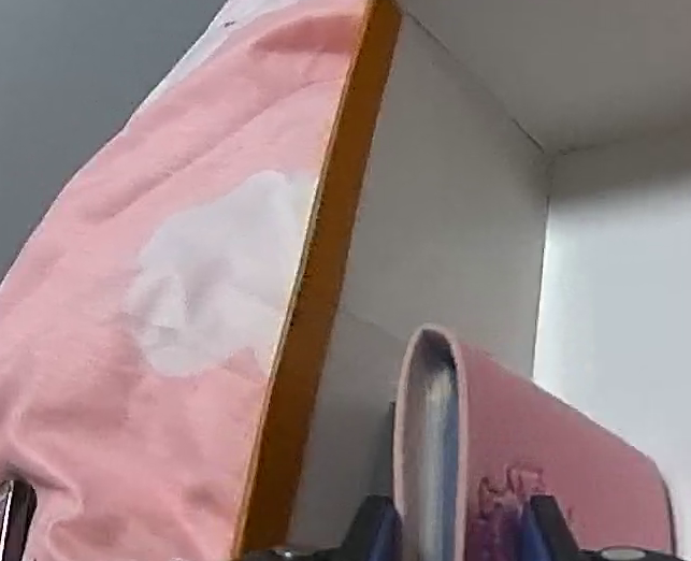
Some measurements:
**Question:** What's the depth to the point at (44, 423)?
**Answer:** The point at (44, 423) sits about 29.9 cm away.

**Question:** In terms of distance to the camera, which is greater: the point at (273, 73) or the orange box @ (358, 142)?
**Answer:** The point at (273, 73), it's more distant.

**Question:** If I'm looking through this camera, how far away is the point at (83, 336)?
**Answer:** 31.9 cm or so.

